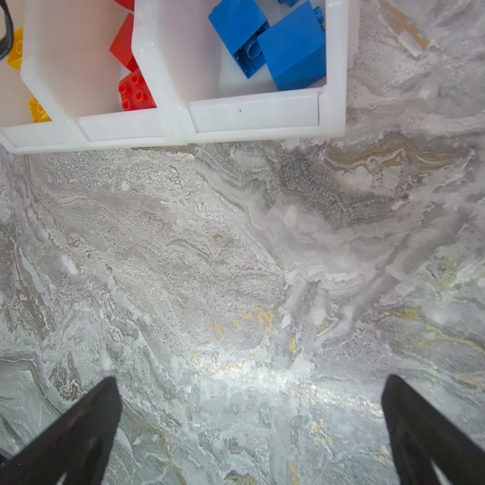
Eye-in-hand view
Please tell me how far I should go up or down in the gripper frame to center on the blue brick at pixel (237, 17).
In the tool frame, the up-or-down offset from the tool line to the blue brick at pixel (237, 17) is 13.0 cm up.
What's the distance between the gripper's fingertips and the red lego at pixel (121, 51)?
The straight-line distance between the gripper tips and the red lego at pixel (121, 51) is 29.8 cm.
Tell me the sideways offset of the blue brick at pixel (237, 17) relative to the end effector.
Taken left-right from the claw, the blue brick at pixel (237, 17) is located 0.6 cm left.
